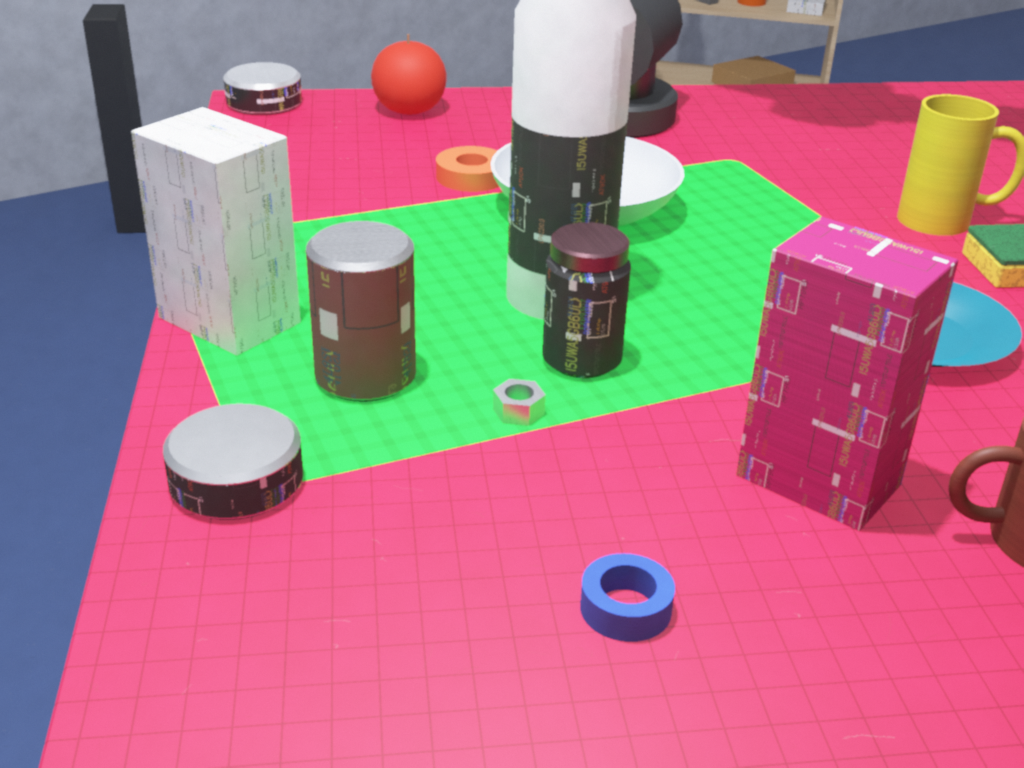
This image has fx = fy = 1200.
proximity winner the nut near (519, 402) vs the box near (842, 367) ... the box
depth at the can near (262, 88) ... 131 cm
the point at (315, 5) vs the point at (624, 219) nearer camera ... the point at (624, 219)
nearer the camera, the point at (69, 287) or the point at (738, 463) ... the point at (738, 463)
